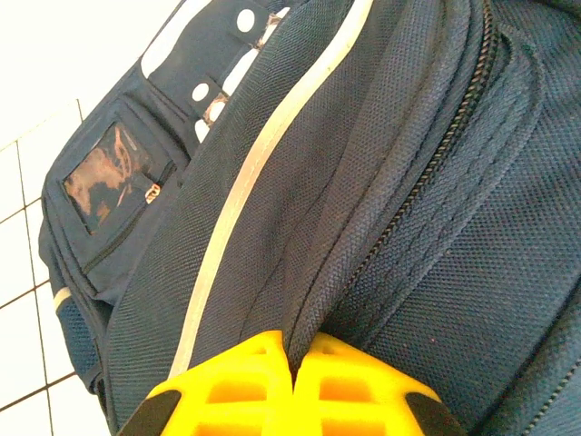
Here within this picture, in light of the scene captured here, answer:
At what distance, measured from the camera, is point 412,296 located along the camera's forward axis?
83 mm

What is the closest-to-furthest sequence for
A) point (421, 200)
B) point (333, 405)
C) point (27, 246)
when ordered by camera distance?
point (333, 405) → point (421, 200) → point (27, 246)

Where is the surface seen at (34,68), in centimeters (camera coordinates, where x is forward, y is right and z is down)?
(40.8, -29.3, -17.4)

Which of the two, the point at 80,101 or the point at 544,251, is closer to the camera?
the point at 544,251

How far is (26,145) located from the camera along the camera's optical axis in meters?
0.43

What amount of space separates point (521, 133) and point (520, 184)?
12 millimetres

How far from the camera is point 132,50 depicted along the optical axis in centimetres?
41.4

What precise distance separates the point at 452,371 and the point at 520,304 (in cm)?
2.1

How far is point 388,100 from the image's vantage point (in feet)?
0.27

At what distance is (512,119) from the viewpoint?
0.267 feet

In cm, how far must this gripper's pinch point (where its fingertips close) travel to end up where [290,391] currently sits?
3.0

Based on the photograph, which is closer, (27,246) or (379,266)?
(379,266)

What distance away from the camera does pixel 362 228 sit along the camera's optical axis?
76 millimetres

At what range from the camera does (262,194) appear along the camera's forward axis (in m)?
0.11

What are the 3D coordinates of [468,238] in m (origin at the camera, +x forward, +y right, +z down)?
(0.082, 0.041, 0.004)

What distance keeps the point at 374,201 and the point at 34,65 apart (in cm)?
48.4

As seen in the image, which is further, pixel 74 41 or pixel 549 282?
pixel 74 41

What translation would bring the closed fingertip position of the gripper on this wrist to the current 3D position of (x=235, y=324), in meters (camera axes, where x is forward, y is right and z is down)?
(0.020, -0.018, -0.001)

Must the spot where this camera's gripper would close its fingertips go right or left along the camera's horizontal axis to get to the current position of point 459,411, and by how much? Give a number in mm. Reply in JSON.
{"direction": "right", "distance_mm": 36}

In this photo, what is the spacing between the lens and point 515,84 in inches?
3.22

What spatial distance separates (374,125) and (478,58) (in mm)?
28

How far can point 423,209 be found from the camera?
81mm

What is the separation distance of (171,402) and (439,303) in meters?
0.06

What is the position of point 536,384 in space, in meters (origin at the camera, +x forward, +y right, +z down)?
(0.072, 0.050, 0.034)

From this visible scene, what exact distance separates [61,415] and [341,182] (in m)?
0.37

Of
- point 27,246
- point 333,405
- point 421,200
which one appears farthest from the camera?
point 27,246

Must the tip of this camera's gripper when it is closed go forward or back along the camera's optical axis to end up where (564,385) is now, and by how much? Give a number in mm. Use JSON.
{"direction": "back", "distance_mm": 23}
